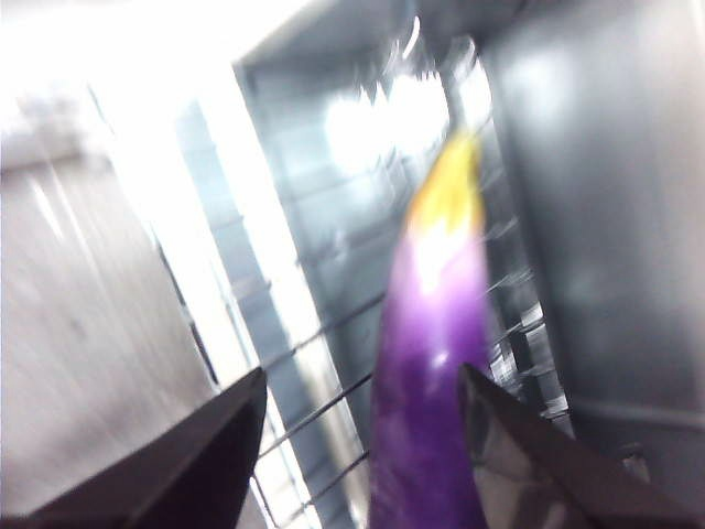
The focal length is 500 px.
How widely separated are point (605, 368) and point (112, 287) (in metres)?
0.272

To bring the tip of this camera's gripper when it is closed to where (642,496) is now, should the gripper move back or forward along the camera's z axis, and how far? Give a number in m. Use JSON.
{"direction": "back", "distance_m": 0.054}

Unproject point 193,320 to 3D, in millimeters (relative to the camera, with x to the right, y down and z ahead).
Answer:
(-71, 24, 212)

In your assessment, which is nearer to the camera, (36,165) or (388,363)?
(388,363)

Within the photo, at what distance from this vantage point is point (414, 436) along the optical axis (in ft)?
0.477

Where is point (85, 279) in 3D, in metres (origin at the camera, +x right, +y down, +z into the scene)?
(-0.103, 0.006, 0.186)

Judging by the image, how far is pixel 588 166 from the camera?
0.271 m

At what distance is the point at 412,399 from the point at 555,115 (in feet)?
0.650

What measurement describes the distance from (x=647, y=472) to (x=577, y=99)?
0.226 m

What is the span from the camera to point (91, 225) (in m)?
0.188

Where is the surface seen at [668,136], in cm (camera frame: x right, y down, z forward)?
(15.2, -6.3, 24.7)

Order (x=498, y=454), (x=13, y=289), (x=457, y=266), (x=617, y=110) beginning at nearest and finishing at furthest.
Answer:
(x=498, y=454) < (x=457, y=266) < (x=13, y=289) < (x=617, y=110)

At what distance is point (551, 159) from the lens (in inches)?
11.04

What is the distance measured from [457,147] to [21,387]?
0.166 m

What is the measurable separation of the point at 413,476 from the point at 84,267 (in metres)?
0.139

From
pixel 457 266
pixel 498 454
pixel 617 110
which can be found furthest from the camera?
pixel 617 110

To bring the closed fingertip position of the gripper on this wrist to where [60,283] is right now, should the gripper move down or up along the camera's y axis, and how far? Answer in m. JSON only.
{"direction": "up", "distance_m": 0.022}

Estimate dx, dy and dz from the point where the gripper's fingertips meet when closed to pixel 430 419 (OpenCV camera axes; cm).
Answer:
(1.9, 1.5, 2.0)

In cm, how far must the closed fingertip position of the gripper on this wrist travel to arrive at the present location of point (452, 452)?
4.1

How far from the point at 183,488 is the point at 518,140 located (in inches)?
10.35

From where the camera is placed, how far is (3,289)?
169mm

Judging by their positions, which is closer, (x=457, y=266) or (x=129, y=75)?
(x=457, y=266)

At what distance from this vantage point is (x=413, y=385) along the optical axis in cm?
14.4

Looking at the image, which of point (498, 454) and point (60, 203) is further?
point (60, 203)

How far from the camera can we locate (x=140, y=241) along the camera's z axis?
20.0cm

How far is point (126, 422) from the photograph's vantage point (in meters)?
0.193

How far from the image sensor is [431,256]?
0.461ft
